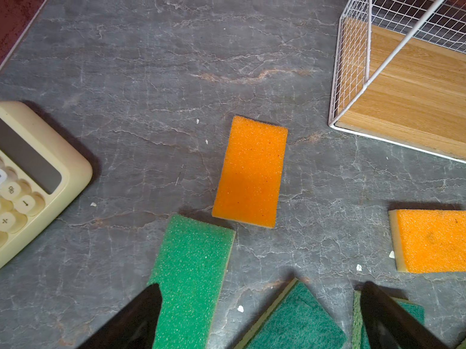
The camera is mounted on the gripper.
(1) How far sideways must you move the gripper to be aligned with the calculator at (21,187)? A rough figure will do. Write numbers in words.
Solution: two hundred twenty-six millimetres to the left
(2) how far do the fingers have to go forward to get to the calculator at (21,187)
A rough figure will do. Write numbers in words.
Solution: one hundred eleven millimetres
